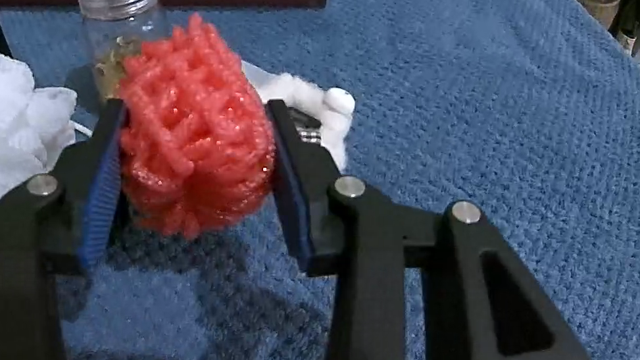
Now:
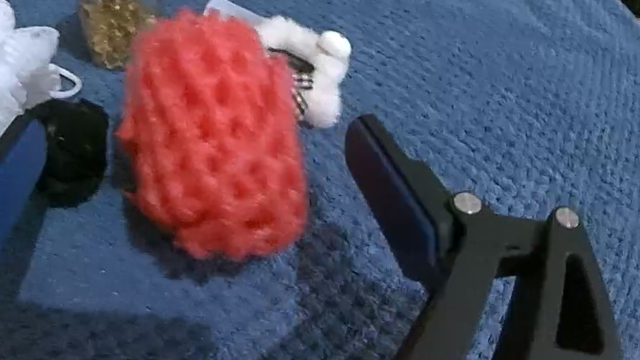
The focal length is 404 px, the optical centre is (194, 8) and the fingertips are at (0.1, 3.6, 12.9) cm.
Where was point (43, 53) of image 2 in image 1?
[61, 113]
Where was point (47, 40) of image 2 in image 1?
[65, 101]
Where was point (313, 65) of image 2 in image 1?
[320, 121]
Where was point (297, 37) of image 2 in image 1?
[304, 94]
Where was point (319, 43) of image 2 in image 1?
[325, 100]
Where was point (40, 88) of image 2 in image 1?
[58, 144]
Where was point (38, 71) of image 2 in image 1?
[58, 132]
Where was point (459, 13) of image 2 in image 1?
[456, 61]
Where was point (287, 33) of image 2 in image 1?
[294, 90]
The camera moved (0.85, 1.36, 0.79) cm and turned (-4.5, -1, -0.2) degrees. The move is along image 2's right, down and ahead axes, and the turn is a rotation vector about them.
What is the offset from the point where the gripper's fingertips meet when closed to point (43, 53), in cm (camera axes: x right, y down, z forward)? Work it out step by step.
Match in image 1: (61, 113)
Lens distortion: small
Without the rotation = (61, 113) rotated by (4.5, 1, 0.2) degrees = (71, 79)
Shift in x = 71 - 43 = 28 px
Pixels from centre = 71 - 194 = -123 px
Depth = (focal length * move right - pixels from centre * move ahead) / shift = (404 * 0.85 - (-123) * 0.79) / 28 = (343.4 - (-97.17)) / 28 = 440.57 / 28 = 15.7 cm
Right of the camera ~ -6.2 cm
Down from the camera ~ 1.8 cm
From the fingertips = (right, down, depth) - fingertips = (-6.2, 1.8, 15.7) - (0.1, 3.6, 12.9) = (-6.3, -1.8, 2.8) cm
Between the fingers? no
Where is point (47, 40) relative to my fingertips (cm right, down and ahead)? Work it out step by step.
Match in image 1: (65, 101)
Lens distortion: too large to triangulate
Depth ~ 15.7 cm
Right of the camera ~ -6.0 cm
Down from the camera ~ 1.3 cm
From the fingertips = (right, down, depth) - fingertips = (-6.0, 1.3, 15.7) - (0.1, 3.6, 12.9) = (-6.1, -2.3, 2.8) cm
Between the fingers? no
